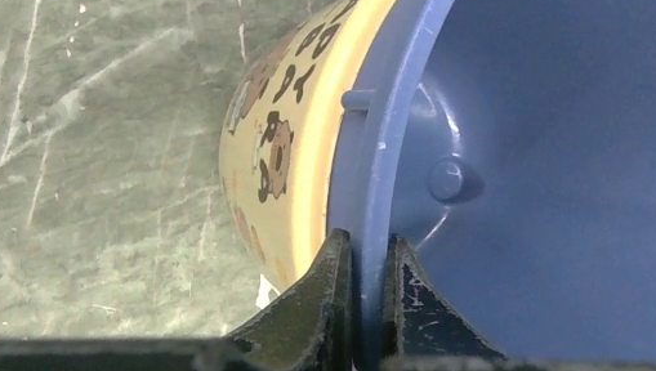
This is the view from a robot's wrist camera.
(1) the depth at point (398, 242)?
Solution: 131 millimetres
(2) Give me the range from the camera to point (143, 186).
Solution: 391 millimetres
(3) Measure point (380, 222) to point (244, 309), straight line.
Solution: 313 millimetres
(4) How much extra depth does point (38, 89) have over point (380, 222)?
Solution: 246 millimetres
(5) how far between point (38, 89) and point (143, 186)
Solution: 85 millimetres
